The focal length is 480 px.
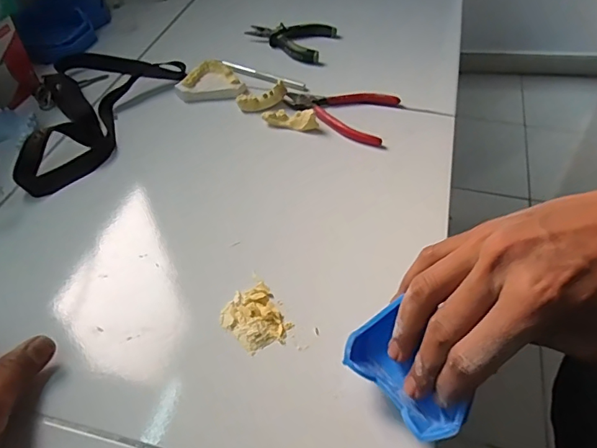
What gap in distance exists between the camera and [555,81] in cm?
186.0

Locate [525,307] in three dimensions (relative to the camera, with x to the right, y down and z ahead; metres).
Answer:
(0.110, 0.040, 0.233)

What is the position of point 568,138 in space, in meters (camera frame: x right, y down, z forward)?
(0.993, -0.316, 1.778)

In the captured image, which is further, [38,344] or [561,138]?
[561,138]

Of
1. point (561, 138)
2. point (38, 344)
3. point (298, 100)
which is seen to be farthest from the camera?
point (561, 138)

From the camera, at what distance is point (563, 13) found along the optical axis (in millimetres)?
1735

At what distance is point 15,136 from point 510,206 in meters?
1.39

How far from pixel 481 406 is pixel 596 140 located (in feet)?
4.01

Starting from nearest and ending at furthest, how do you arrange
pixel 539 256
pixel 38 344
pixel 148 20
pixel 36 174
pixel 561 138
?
pixel 539 256 → pixel 38 344 → pixel 36 174 → pixel 148 20 → pixel 561 138

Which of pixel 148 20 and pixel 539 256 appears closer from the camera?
pixel 539 256

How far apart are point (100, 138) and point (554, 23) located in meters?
1.84

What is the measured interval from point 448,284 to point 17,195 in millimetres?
388

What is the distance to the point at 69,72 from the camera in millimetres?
564

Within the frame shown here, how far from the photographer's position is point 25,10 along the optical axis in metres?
0.65

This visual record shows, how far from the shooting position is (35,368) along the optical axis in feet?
1.06

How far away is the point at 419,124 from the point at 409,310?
285 mm

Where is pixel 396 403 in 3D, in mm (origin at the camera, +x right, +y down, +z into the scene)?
(60, 110, 297)

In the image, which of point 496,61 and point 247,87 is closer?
point 247,87

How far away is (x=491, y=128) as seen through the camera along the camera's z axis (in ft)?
5.68

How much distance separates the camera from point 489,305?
0.830 feet

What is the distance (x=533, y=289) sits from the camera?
233mm

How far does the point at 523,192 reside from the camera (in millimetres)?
1653

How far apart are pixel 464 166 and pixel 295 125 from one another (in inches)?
56.99
